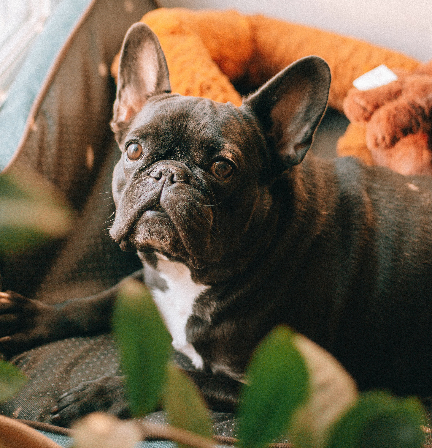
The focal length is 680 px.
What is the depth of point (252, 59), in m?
0.81
